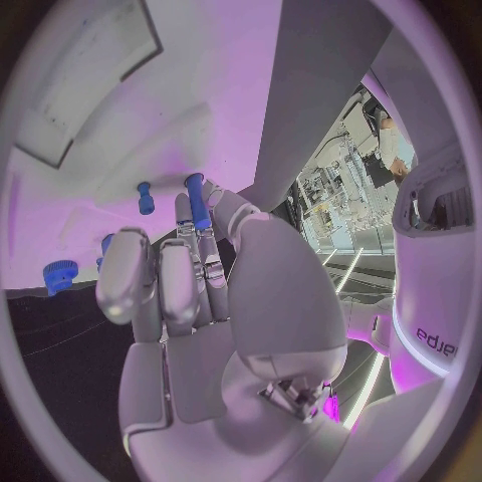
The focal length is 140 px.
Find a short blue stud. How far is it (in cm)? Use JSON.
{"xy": [145, 197], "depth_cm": 9.4}
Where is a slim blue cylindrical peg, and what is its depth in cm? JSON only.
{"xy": [196, 201], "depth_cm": 12.6}
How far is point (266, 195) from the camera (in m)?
0.358
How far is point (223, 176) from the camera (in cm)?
16.8
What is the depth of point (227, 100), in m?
0.078
